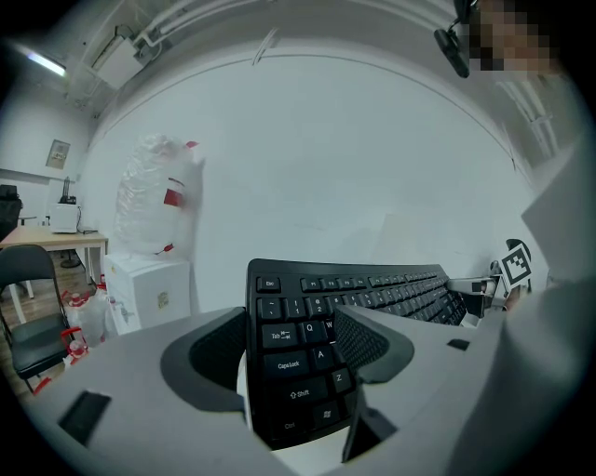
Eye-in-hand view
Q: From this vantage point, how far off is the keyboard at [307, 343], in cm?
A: I'd say 8.1 centimetres.
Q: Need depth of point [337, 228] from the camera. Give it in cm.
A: It's roughly 51.6 centimetres from the lens.
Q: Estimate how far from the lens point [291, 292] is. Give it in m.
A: Estimated at 0.101 metres.
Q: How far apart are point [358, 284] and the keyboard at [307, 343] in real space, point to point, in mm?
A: 67 millimetres
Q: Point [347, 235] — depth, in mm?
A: 514 millimetres or so.
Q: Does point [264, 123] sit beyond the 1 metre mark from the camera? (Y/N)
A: N
